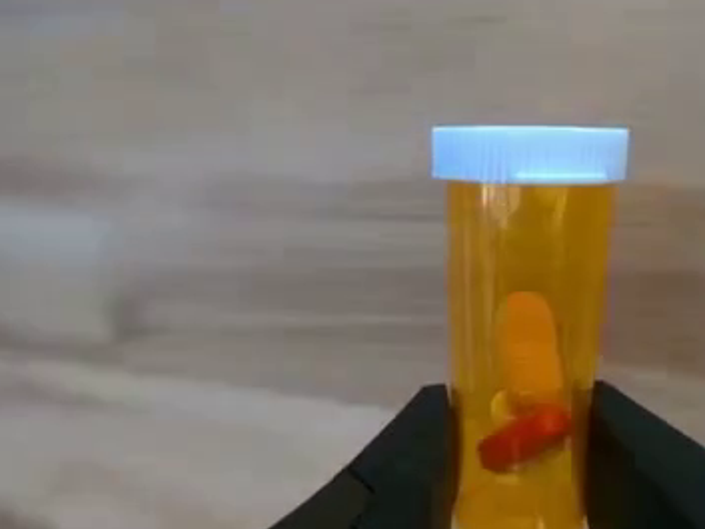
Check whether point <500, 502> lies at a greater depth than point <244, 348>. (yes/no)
no
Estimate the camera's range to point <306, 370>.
15.8 cm
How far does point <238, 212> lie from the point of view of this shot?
15.8 cm
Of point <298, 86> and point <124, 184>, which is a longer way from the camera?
point <124, 184>
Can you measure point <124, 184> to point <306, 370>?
6.6 cm
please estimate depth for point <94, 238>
18.2 cm
